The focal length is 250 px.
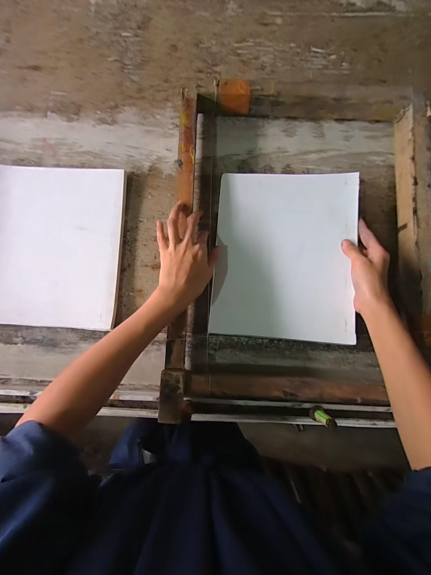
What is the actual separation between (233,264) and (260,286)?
57 millimetres

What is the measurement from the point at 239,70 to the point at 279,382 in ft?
1.851

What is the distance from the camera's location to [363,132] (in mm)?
493

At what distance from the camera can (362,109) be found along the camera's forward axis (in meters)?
0.460

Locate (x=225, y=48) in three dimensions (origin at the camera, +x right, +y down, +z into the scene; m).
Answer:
(0.016, -0.451, 0.506)

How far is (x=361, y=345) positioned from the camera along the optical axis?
42.6cm

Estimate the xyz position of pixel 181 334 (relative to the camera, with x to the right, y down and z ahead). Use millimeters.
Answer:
(-52, 72, 360)

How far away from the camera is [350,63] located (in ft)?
1.681

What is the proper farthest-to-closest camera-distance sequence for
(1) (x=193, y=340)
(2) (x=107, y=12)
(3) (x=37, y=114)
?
(2) (x=107, y=12), (3) (x=37, y=114), (1) (x=193, y=340)

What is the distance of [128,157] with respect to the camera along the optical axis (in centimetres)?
45.1

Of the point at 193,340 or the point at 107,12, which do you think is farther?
the point at 107,12

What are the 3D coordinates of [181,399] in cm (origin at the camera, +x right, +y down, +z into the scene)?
(-4.8, 15.6, 33.2)

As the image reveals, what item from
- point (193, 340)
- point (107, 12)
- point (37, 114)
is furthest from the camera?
point (107, 12)

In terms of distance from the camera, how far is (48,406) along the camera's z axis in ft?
0.785

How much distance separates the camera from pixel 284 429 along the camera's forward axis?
1165 mm

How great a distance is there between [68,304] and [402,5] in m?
0.841

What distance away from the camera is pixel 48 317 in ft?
1.258

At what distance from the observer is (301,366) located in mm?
411

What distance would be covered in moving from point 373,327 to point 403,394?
8.6 centimetres

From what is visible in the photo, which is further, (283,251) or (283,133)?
(283,133)

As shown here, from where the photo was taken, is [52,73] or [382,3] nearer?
[52,73]

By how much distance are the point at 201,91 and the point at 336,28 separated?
323 millimetres

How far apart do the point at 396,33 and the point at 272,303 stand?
1.893 ft
